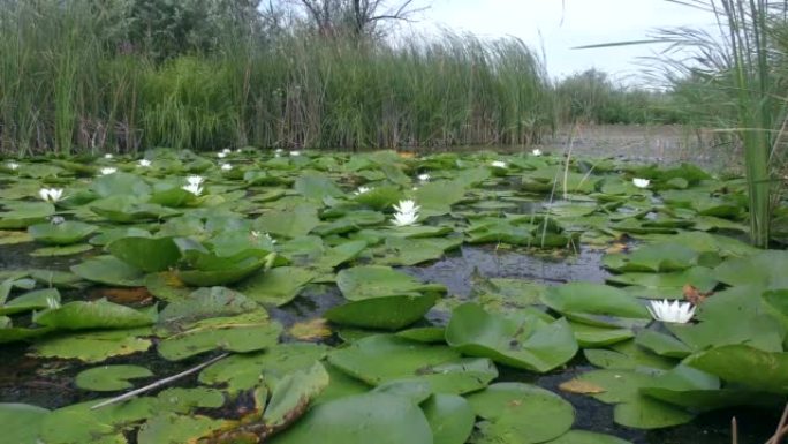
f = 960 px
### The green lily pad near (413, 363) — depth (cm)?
Roughly 158.0 centimeters

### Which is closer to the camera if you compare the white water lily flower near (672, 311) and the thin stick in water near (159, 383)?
The thin stick in water

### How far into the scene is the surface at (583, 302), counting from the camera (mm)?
Roughly 1895 millimeters

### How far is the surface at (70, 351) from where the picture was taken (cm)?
Roughly 166.0 centimeters

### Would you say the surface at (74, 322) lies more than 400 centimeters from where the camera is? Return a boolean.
False

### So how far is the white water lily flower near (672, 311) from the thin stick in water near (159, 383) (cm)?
Roughly 93.1 centimeters

